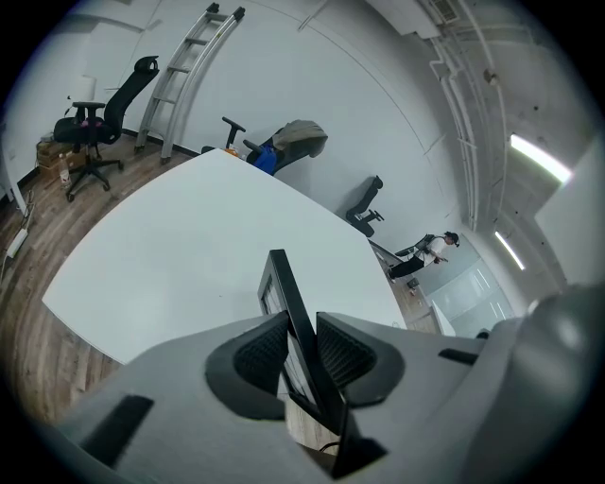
Work out how far the spot at (247, 201) is from the camera's viewpoint.
(A) 0.22 m (B) 0.33 m
B

I need to know which is nearer the camera, the spot at (189, 168) or the spot at (321, 199).
(A) the spot at (189, 168) (B) the spot at (321, 199)
A

which one closer to camera, the spot at (248, 197) or the spot at (402, 137)?
(A) the spot at (248, 197) (B) the spot at (402, 137)
A

what's the real distance the spot at (402, 137) to the spot at (391, 176)
(A) 0.24 m (B) 0.14 m (C) 0.68 m (D) 0.41 m
C

distance camera the spot at (352, 212)
(A) 2.37 m (B) 0.75 m (C) 0.42 m (D) 1.33 m
A

I want to know how far the spot at (352, 212) is from the spot at (248, 197).
(A) 2.29 m (B) 1.07 m
A

How distant is the spot at (189, 168) from the spot at (321, 199)?
(A) 7.84 m (B) 4.19 m (C) 2.24 m (D) 1.19 m
C

